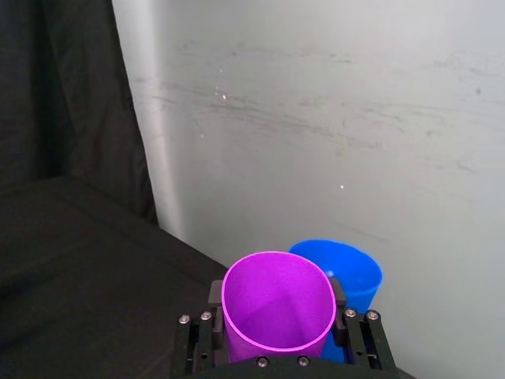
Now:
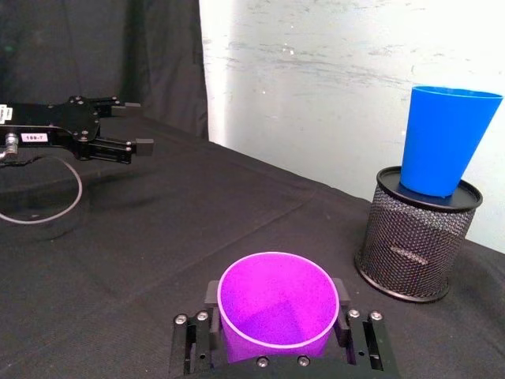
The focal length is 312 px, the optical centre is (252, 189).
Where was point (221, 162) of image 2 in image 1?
[135, 249]
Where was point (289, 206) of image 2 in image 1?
hidden
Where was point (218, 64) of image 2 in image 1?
[155, 103]
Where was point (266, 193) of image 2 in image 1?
[171, 305]
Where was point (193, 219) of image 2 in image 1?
[70, 367]
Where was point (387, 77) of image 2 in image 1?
[320, 130]
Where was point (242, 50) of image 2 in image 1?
[176, 91]
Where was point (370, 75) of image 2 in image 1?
[304, 126]
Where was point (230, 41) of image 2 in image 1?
[163, 81]
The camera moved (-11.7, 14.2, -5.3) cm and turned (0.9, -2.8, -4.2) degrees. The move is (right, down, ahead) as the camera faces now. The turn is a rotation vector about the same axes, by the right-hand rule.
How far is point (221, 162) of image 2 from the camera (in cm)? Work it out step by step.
In image 1: (135, 249)
Lens distortion: small
Without the rotation = (135, 249) rotated by (-0.9, 2.8, 4.2) degrees = (148, 245)
Parallax in y = 245 − 162 = 83 px
Pixels from centre = 245 − 189 = 56 px
Depth = (focal length × move down − pixels from centre × move ahead) / parallax = (312 × 14.2 − 56 × (-5.3)) / 83 = (4430.4 − (-296.8)) / 83 = 4727.2 / 83 = 57.0 cm
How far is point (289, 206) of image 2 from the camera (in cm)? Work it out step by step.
In image 1: hidden, so can't triangulate
Depth ≈ 42.5 cm
